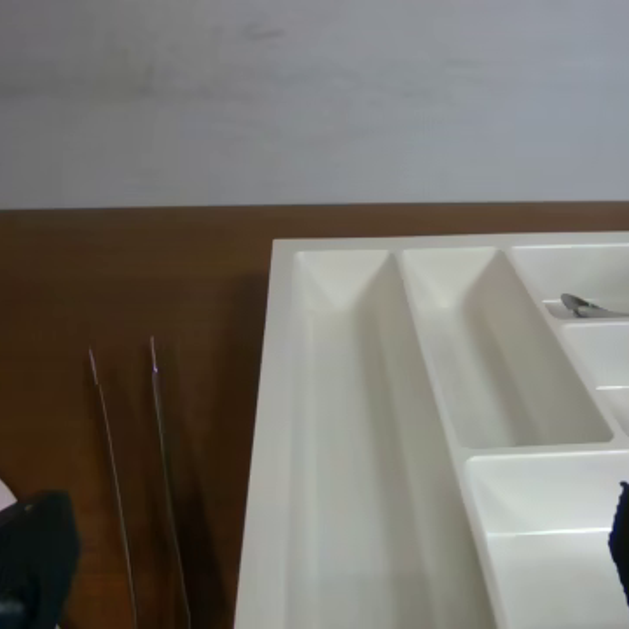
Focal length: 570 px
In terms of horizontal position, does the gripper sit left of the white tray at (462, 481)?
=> Yep.
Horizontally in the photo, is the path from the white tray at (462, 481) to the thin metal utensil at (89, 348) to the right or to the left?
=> left
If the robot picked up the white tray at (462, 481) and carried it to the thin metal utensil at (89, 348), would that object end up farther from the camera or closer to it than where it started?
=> farther
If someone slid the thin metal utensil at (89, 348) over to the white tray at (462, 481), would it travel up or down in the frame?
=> down
